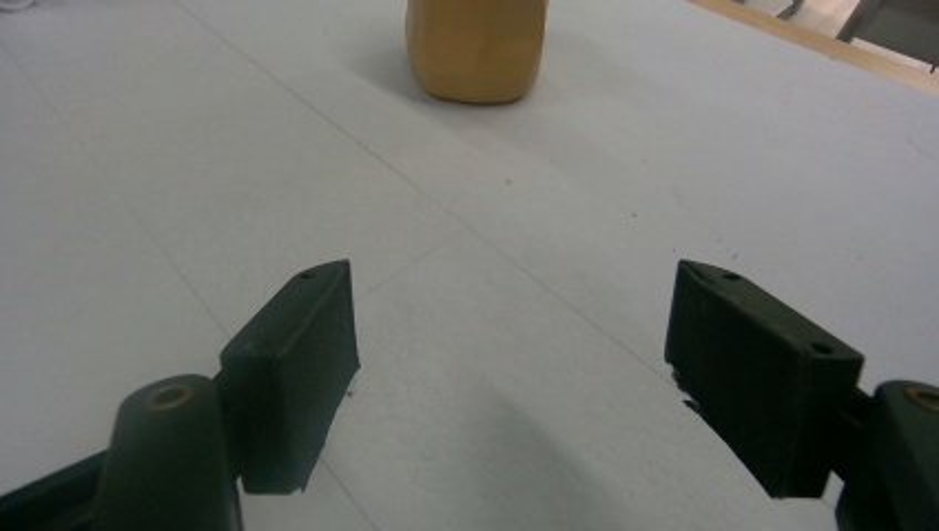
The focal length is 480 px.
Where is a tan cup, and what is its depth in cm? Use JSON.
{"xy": [475, 38], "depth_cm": 22.3}
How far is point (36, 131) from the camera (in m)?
0.210
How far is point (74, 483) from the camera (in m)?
0.059
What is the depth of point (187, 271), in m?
0.169
